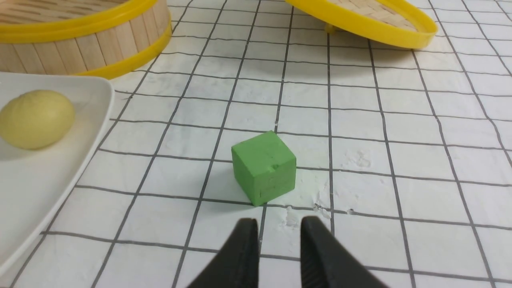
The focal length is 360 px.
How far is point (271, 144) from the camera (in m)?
0.26
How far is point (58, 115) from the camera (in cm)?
28.8
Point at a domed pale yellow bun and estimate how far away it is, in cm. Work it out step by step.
Pixel: (38, 113)
Opposite edges: (37, 90), (37, 148)
Size in the image = 148 - 90 = 58 px
True size ≈ 4.6 cm
Distance = focal length · true size / size in the image = 360 · 4.6 / 58 = 28.6 cm
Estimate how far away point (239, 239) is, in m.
0.10
